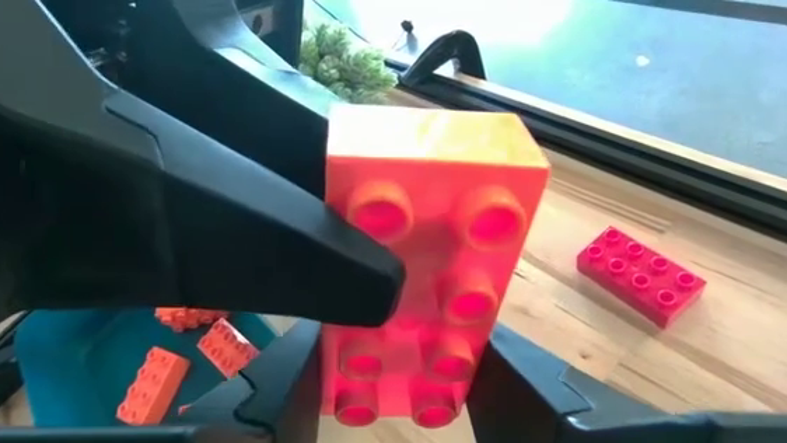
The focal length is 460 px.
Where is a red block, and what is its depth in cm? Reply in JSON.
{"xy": [649, 281], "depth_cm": 27.7}
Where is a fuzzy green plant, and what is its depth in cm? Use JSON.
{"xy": [346, 67], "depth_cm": 36.1}
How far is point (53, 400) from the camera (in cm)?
38.2
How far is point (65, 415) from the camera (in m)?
0.378
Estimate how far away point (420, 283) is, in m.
0.080
